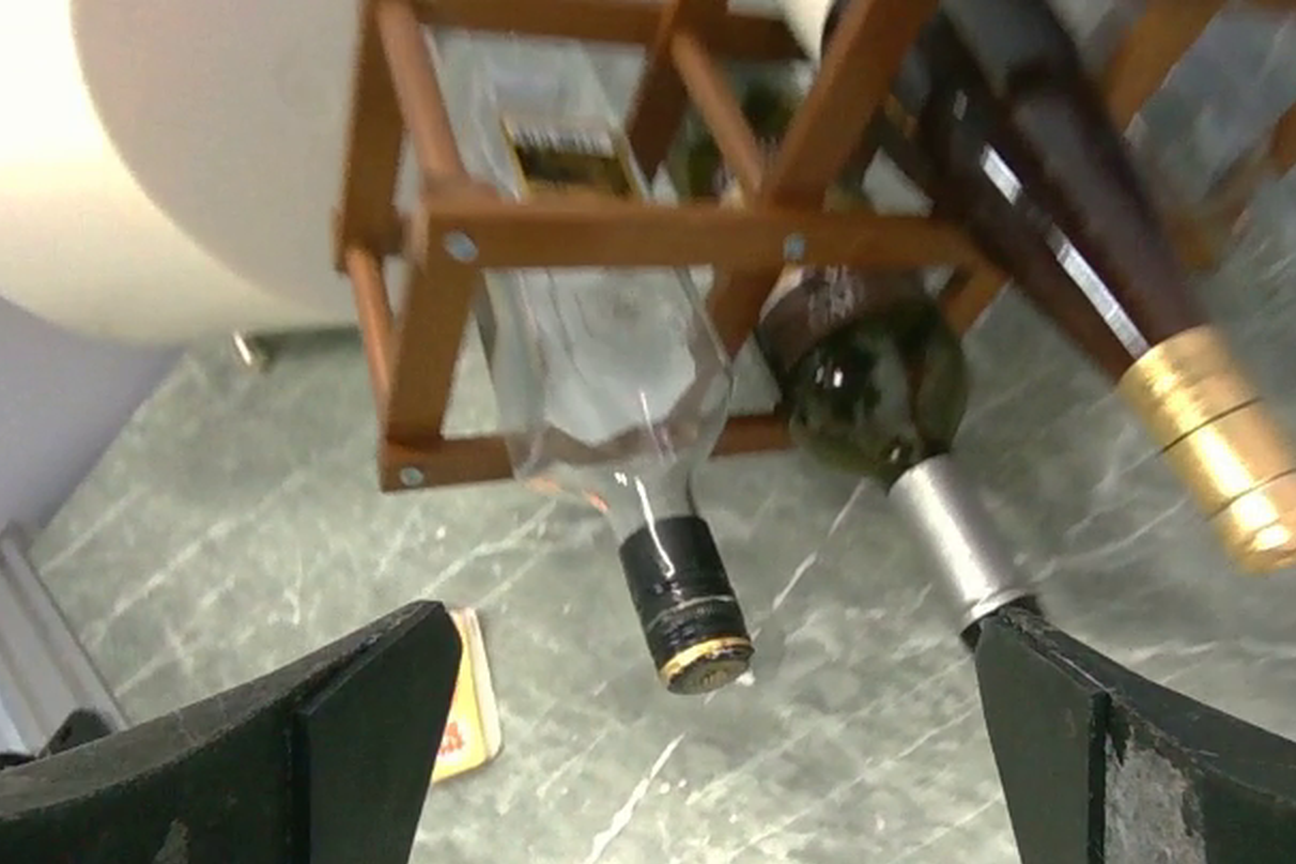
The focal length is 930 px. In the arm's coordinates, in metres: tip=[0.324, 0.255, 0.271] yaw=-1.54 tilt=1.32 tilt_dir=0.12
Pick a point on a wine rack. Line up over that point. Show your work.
Wine rack: pixel (467, 234)
Going straight down, the gripper lands at: (964, 812)
Gap right in the picture ≈ -0.084 m
Gap up in the picture ≈ 0.126 m
Picture right, in the arm's axes = (cos(yaw), sin(yaw)) = (cos(-1.54), sin(-1.54)) = (0.031, -1.000)
Picture up, in the arm's axes = (-sin(yaw), cos(yaw)) = (1.000, 0.031)
Move = gap right · picture right + gap up · picture up = -0.084 · (0.031, -1.000) + 0.126 · (1.000, 0.031) = (0.123, 0.088) m
Target = tip + move = (0.324, 0.255) + (0.123, 0.088) = (0.447, 0.343) m
Distance to move = √(0.123² + 0.088²) = 0.151 m
Already lined up (within 0.02 m)? 0.151 ≥ 0.02, so no
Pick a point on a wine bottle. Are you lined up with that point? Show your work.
Wine bottle: pixel (1004, 140)
Going straight down, the gripper lands at: (964, 812)
Gap right in the picture ≈ 0.055 m
Gap up in the picture ≈ 0.166 m
Picture right, in the arm's axes = (cos(yaw), sin(yaw)) = (cos(-1.54), sin(-1.54)) = (0.031, -1.000)
Picture up, in the arm's axes = (-sin(yaw), cos(yaw)) = (1.000, 0.031)
Move = gap right · picture right + gap up · picture up = 0.055 · (0.031, -1.000) + 0.166 · (1.000, 0.031) = (0.168, -0.050) m
Target = tip + move = (0.324, 0.255) + (0.168, -0.050) = (0.492, 0.205) m
Distance to move = √(0.168² + (-0.050)²) = 0.175 m
Lined up (within 0.02 m)? 0.175 ≥ 0.02, so no
